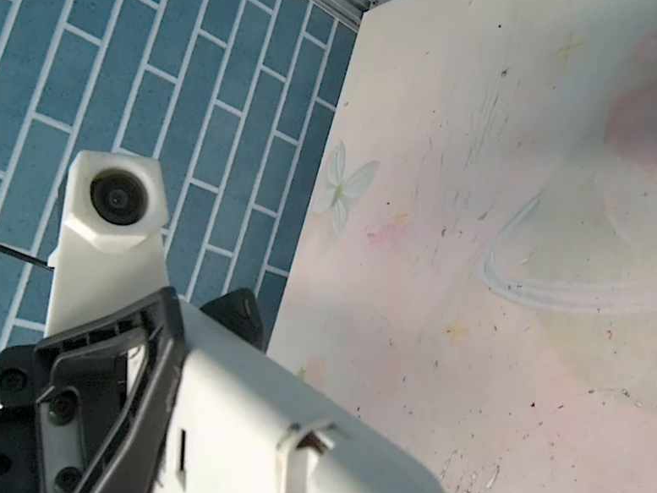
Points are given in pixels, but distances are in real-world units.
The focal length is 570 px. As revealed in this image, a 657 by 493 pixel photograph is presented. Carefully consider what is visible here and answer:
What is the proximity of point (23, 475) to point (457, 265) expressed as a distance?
344 mm

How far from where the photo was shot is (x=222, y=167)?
2.322 ft

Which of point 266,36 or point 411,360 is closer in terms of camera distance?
point 411,360

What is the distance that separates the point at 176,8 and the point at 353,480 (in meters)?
0.671

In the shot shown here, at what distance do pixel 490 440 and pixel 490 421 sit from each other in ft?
0.040

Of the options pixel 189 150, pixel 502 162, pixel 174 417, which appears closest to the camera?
pixel 174 417

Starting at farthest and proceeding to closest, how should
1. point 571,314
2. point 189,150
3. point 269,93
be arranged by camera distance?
point 269,93 > point 189,150 > point 571,314

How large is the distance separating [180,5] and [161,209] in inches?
19.81

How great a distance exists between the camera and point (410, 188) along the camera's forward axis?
1.770 feet

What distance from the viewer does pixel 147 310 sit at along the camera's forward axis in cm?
15.7

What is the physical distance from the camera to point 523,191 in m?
0.423

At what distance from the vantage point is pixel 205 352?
0.461ft

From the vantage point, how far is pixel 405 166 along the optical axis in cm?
55.7

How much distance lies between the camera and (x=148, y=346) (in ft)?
0.487

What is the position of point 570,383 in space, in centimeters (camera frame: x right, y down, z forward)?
(15.2, 8.0, 34.6)

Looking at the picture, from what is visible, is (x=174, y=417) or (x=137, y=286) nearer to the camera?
(x=174, y=417)

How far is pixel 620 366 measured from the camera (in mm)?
323

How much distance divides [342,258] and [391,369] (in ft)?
0.485

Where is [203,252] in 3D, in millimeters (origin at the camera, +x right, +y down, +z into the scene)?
(-146, 8, 700)

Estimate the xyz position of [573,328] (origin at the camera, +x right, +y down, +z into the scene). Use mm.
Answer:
(159, 50, 355)

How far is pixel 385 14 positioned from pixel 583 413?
500 millimetres

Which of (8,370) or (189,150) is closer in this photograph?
(8,370)

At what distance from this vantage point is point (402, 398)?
46.8 cm
